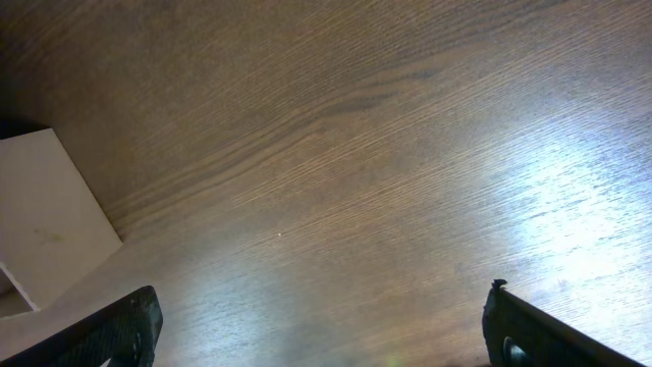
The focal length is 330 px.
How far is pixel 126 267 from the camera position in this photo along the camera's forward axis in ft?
1.20

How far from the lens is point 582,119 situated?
0.831 feet

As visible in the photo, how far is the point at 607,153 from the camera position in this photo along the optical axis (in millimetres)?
260

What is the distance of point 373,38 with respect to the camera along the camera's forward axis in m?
0.25

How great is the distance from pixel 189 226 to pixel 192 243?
0.02 meters

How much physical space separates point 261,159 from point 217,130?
0.150ft

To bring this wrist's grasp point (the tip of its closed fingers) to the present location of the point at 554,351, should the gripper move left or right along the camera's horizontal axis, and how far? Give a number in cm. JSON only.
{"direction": "right", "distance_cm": 4.8}

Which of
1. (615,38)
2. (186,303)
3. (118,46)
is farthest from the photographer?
(186,303)

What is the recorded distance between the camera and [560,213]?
28.4cm

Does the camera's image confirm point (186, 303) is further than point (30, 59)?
Yes

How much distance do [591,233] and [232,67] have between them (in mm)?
340

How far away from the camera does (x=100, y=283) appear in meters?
0.38

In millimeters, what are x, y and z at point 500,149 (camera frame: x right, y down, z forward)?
(145, -27, 269)

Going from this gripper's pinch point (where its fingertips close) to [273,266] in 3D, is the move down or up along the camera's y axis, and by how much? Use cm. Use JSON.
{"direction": "down", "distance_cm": 5.2}

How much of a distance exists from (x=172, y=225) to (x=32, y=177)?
121 millimetres

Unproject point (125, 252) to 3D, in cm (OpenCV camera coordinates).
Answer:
(-21.5, 7.6, 35.8)

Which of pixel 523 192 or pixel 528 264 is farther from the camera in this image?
pixel 528 264

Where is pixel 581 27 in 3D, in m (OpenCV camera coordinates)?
(0.182, -0.109, 0.231)

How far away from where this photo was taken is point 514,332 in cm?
8.0

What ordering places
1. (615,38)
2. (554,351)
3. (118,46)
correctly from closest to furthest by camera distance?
(554,351), (615,38), (118,46)

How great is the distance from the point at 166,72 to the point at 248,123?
8.0 cm

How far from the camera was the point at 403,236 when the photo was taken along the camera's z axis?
310mm

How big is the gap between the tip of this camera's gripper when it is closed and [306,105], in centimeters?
20.6

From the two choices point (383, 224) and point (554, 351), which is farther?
point (383, 224)

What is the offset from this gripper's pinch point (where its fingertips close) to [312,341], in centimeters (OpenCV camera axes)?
(-1.2, 14.5, 28.0)

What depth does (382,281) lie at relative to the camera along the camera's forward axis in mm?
332

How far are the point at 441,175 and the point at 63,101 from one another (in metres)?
0.35
